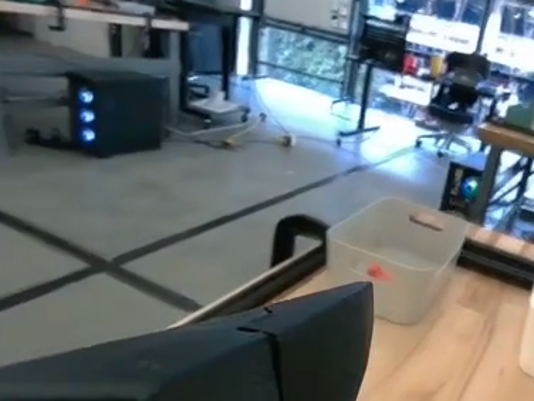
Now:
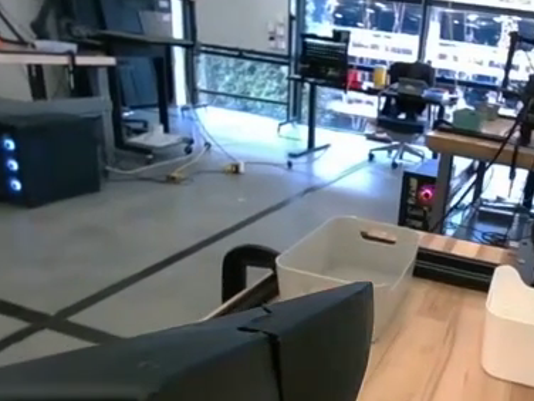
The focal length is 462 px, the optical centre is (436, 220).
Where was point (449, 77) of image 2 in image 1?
[504, 72]
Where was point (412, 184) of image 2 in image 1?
[457, 174]
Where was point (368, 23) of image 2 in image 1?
[429, 10]
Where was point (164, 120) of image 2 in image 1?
[225, 87]
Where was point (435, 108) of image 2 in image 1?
[487, 102]
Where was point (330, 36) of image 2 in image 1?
[391, 19]
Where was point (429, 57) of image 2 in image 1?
[486, 50]
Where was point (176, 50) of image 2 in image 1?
[243, 21]
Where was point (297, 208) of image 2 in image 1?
[342, 186]
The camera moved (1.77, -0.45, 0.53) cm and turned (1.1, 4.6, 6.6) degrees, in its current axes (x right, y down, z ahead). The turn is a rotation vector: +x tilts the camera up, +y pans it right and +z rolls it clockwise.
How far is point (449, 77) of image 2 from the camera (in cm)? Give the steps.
Match in image 1: (504, 72)
Lens distortion: small
Corrected for the turn = (504, 72) rotated by (-1.1, -4.6, -6.6) degrees = (450, 78)
Parallax in x = 450 - 449 = 1 px, too small to triangulate
Depth by eye: about 451.0 cm
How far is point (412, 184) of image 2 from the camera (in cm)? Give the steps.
Match in image 1: (457, 174)
Lens distortion: small
Corrected for the turn = (457, 174) rotated by (-1.1, -4.6, -6.6) degrees = (415, 183)
Parallax in x = 415 - 412 = 3 px, too small to triangulate
Depth by eye: about 282.0 cm
